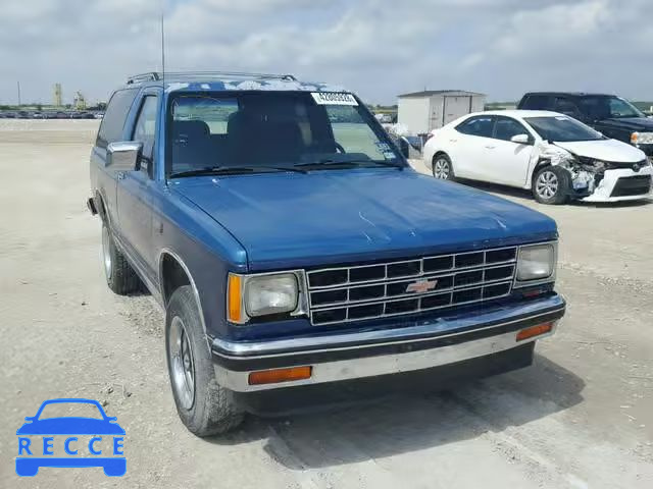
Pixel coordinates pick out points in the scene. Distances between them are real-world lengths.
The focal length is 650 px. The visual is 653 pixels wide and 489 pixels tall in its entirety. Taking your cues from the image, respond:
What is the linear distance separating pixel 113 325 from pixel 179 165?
6.11 feet

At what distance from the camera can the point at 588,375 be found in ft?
14.3

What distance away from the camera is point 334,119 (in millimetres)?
4785

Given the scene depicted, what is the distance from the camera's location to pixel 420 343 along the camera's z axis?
306 centimetres

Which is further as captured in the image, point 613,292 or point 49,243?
point 49,243

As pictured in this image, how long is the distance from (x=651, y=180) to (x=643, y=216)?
53.4 inches

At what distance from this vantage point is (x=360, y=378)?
120 inches

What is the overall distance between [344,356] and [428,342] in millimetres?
424

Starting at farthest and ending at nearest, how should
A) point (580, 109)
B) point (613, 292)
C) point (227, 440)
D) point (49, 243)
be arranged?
point (580, 109), point (49, 243), point (613, 292), point (227, 440)

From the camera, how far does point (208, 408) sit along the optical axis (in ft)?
10.8

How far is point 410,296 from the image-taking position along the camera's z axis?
312 cm

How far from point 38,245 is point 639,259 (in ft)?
23.5

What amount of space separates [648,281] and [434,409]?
3720mm

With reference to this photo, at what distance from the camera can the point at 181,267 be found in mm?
3508

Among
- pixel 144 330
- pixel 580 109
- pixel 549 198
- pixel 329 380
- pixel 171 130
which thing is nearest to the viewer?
pixel 329 380

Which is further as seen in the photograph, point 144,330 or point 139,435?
point 144,330

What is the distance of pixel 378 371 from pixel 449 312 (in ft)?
1.65

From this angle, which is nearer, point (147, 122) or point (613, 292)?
point (147, 122)

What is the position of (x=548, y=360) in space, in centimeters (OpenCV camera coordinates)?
(157, 82, 459)

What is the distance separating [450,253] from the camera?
124 inches

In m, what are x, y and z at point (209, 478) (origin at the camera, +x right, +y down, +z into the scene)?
(-0.57, 1.15, 3.17)

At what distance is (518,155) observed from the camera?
38.1 feet

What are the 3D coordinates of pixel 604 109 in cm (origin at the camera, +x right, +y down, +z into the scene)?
(632, -307, 1473)
